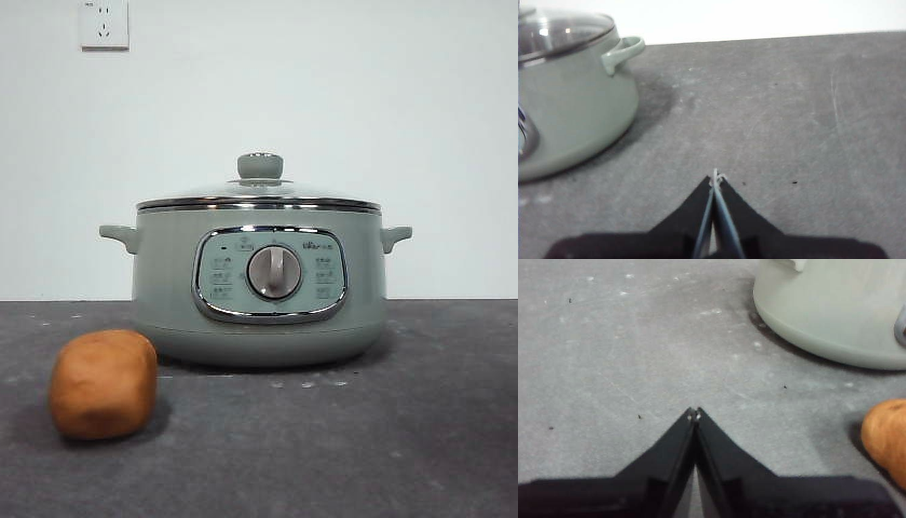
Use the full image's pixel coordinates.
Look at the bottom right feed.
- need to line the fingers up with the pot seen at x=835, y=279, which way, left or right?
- The answer is right.
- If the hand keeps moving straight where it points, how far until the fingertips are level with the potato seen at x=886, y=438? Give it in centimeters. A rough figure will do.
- Still 7 cm.
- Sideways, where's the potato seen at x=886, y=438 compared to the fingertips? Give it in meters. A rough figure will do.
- Maybe 0.14 m to the right.
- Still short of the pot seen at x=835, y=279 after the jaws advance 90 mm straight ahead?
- yes
